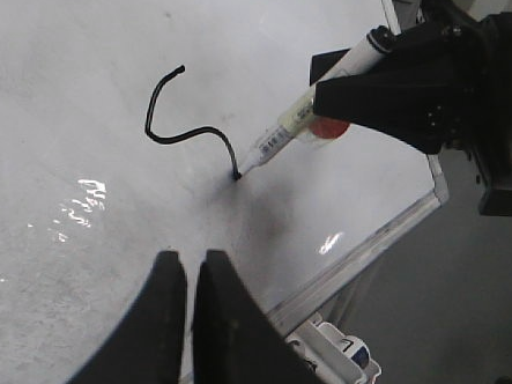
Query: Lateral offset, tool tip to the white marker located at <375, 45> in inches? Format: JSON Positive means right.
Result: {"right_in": 3.9}
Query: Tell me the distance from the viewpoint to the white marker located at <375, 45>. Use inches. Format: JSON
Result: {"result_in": 12.1}
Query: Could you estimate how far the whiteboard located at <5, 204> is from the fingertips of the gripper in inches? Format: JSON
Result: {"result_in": 6.6}
